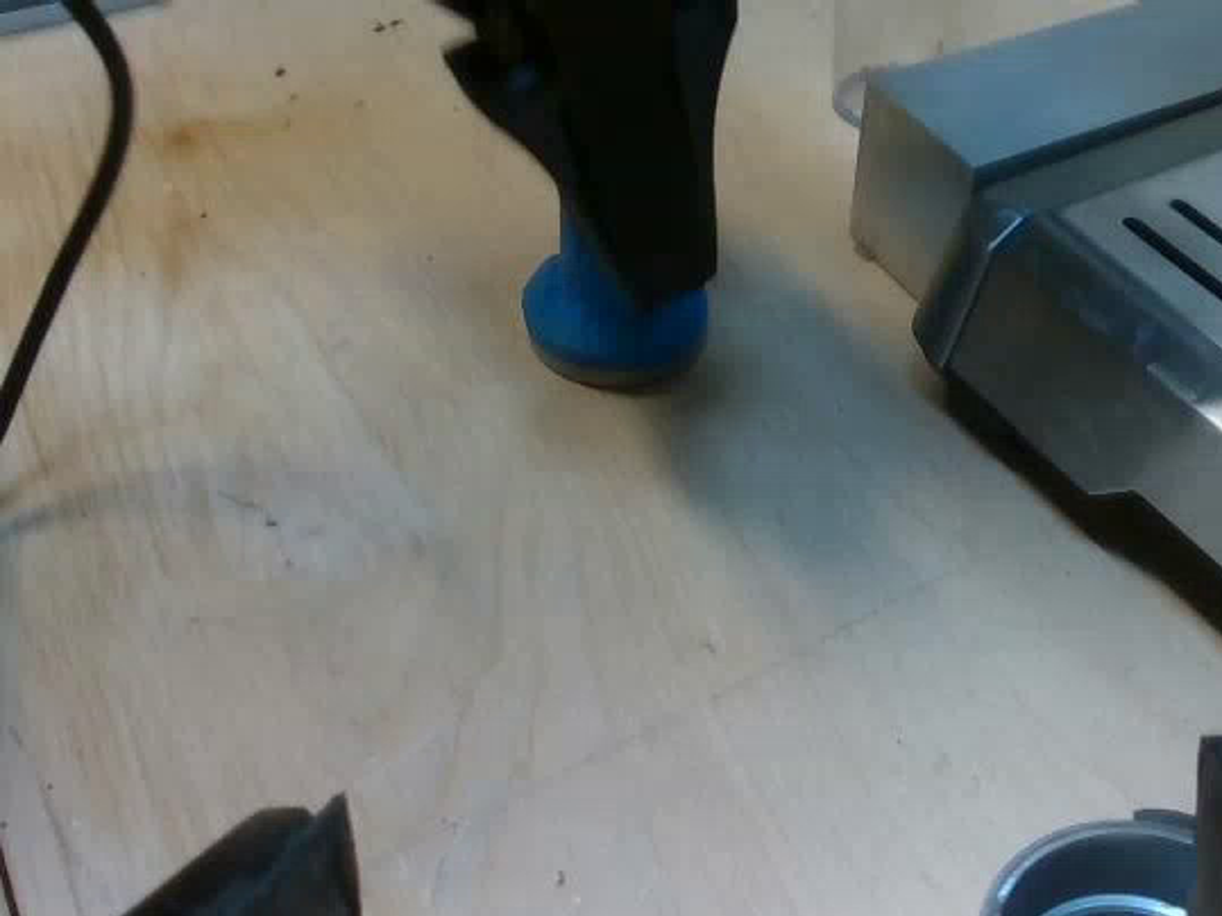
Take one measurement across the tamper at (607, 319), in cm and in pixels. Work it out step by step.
Real size ≈ 4.9 cm
Edges: (531, 278), (691, 364)
Size in the image = √((691 − 531)² + (364 − 278)²) = 182 px
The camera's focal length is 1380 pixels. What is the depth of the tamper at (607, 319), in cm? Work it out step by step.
Distance = focal length × real size ÷ size in the image = 1380 × 4.9 ÷ 182 = 37.2 cm
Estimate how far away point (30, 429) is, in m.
0.35
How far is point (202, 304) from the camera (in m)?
0.39
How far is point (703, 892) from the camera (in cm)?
27.4
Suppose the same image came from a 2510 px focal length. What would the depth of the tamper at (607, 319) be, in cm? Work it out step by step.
Distance = focal length × real size ÷ size in the image = 2510 × 4.9 ÷ 182 = 67.6 cm
